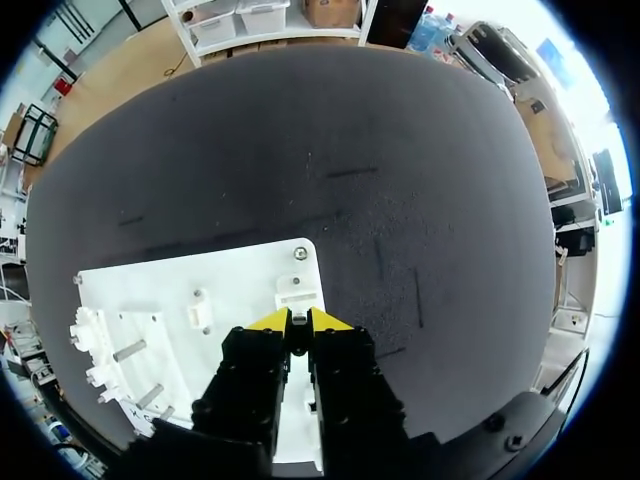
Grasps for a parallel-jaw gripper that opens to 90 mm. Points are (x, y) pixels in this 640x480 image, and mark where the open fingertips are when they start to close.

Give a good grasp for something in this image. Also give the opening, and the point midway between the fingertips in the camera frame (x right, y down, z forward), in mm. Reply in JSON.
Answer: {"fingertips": [[183, 311], [220, 312]], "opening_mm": 34, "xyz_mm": [-83, 61, 141]}

